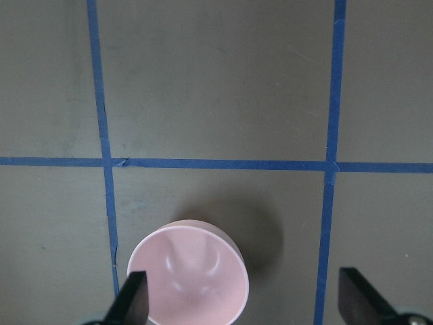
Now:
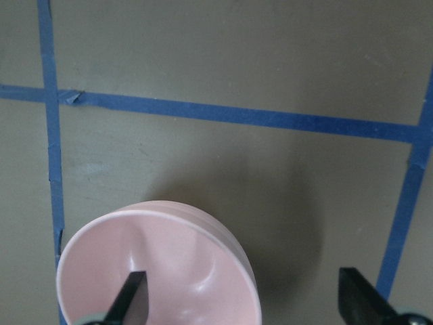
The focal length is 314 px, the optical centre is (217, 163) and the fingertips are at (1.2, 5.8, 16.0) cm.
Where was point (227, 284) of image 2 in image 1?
[228, 267]
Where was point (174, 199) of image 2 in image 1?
[190, 218]
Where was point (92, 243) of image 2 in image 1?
[145, 251]
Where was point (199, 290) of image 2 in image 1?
[211, 274]
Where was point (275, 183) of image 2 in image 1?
[250, 201]
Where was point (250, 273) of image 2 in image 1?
[241, 258]
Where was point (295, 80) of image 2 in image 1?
[254, 142]
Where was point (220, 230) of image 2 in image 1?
[221, 233]
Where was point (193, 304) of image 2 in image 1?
[208, 283]
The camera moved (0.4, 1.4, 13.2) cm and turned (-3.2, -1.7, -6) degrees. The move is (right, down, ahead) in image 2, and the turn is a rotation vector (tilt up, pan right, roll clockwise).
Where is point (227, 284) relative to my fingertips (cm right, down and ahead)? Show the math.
Match in image 1: (228, 267)
Lens distortion: small
Without the rotation = (228, 267) rotated by (3.2, 1.7, 6) degrees = (227, 249)
Shift in y = 249 - 284 = -35 px
Pixels from centre = 249 - 163 = 86 px
Depth = (focal length · move down - pixels from centre · move ahead) / shift = (314 · 1.4 - 86 · 13.2) / (-35) = (439.6 - 1135.2) / (-35) = -695.6 / (-35) = 19.9 cm
Right of the camera = (x - centre x) · depth / focal length = (227 - 217) · 19.9 / 314 = 0.6 cm
Down from the camera = (y - centre y) · depth / focal length = (284 - 163) · 19.9 / 314 = 7.7 cm
From the fingertips = (right, down, depth) - fingertips = (0.6, 7.7, 19.9) - (1.2, 5.8, 16.0) = (-0.6, 1.9, 3.9) cm
Is that point where the fingertips would close? no
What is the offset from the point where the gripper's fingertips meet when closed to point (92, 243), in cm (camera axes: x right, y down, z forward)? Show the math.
Match in image 1: (145, 251)
Lens distortion: small
Without the rotation = (145, 251) rotated by (3.2, 1.7, 6) degrees = (148, 225)
Shift in x = 148 - 92 = 56 px
Pixels from centre = 148 - 217 = -69 px
Depth = (focal length · move right - pixels from centre · move ahead) / shift = (314 · 0.4 - (-69) · 13.2) / 56 = (125.6 - (-910.8)) / 56 = 1036.4 / 56 = 18.5 cm
Right of the camera = (x - centre x) · depth / focal length = (92 - 217) · 18.5 / 314 = -7.4 cm
Down from the camera = (y - centre y) · depth / focal length = (243 - 163) · 18.5 / 314 = 4.7 cm
From the fingertips = (right, down, depth) - fingertips = (-7.4, 4.7, 18.5) - (1.2, 5.8, 16.0) = (-8.6, -1.1, 2.5) cm
Is that point where the fingertips would close? no
